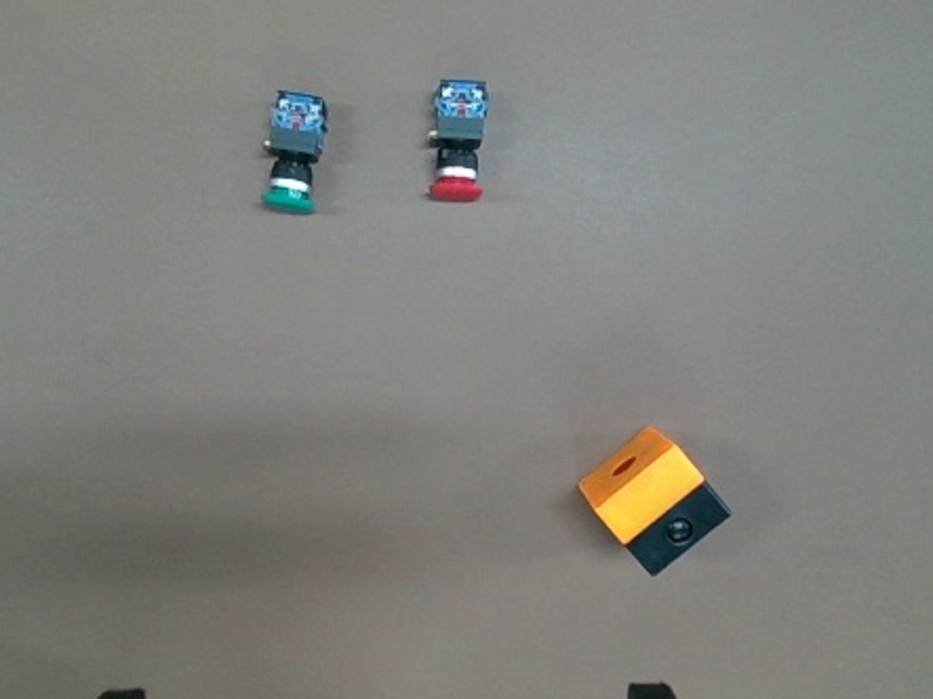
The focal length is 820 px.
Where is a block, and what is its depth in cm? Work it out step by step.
Location: (651, 495)
Edges: (616, 454), (691, 544)
Span in pixels = sqrt((691 - 616)^2 + (544 - 454)^2) = 117 px
Actual span ≈ 8.6 cm
Distance = focal length * actual span / span in pixels = 820 * 8.6 / 117 = 60.3 cm
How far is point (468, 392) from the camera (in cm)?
62.0
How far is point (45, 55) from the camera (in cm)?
58.2
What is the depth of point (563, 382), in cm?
61.8
